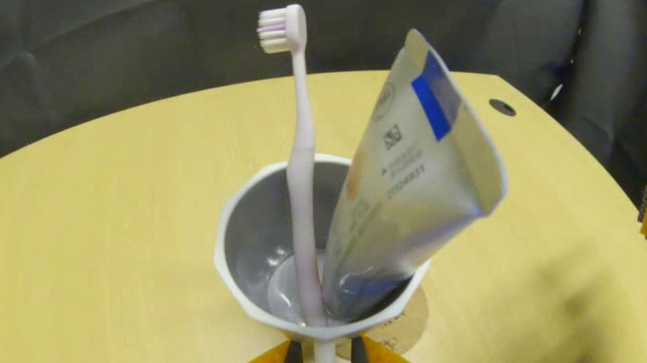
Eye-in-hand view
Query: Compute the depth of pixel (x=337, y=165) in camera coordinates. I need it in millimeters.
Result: 131 millimeters
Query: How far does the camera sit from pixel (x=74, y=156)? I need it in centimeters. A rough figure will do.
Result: 30 centimeters
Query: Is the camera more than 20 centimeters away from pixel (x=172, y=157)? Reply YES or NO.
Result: YES
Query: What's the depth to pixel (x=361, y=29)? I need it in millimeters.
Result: 480 millimeters
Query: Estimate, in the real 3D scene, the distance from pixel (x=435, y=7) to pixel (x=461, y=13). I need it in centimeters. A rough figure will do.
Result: 6 centimeters
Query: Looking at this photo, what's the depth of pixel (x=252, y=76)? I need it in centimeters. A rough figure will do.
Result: 50 centimeters
